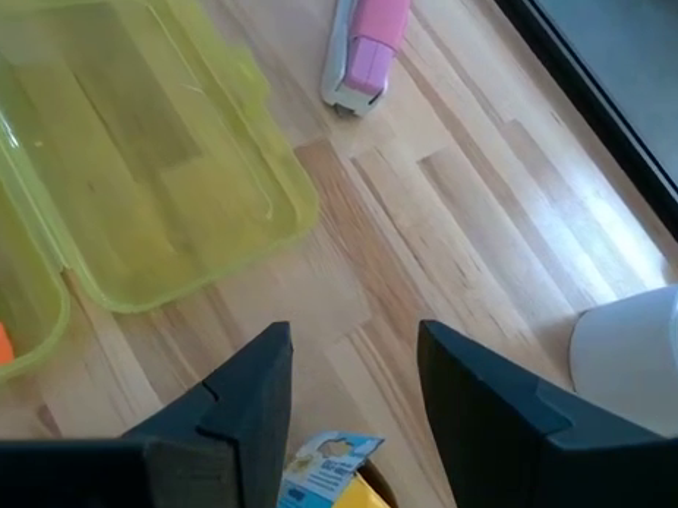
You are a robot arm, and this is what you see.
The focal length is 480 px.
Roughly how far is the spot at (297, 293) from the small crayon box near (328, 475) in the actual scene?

approximately 11.0 cm

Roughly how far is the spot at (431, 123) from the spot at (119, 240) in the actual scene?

approximately 24.3 cm

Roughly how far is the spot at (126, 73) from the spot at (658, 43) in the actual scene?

approximately 266.3 cm

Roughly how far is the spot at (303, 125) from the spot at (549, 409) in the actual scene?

approximately 28.8 cm

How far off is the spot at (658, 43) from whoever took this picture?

approximately 223.7 cm

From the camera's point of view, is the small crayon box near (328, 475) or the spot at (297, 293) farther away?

the spot at (297, 293)

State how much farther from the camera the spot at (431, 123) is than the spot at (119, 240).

approximately 11.5 cm

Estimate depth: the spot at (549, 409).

approximately 6.5 cm

